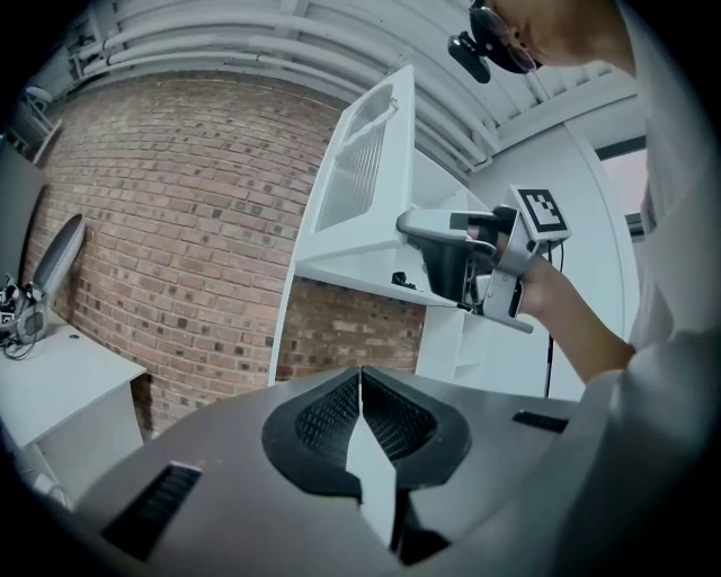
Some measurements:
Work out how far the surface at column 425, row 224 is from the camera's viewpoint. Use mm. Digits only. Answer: 170
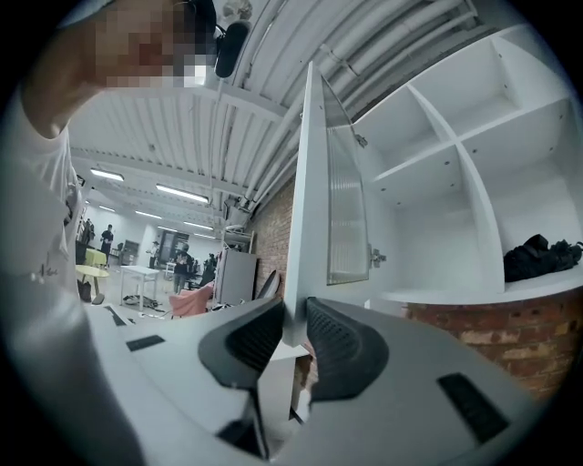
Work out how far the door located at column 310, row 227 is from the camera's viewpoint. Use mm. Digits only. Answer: 123
